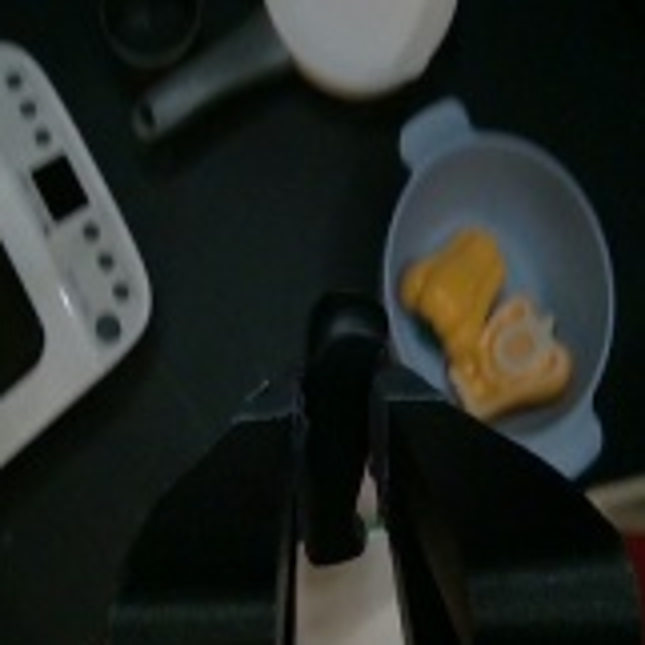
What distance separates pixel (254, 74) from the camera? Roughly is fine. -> 375 mm
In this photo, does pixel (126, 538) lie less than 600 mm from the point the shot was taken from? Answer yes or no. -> Yes
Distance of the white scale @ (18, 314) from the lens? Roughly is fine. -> 339 mm
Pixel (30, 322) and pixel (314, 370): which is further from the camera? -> Pixel (30, 322)
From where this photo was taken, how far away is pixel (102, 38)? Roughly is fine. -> 385 mm
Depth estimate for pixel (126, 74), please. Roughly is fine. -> 383 mm
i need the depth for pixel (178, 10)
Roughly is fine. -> 386 mm
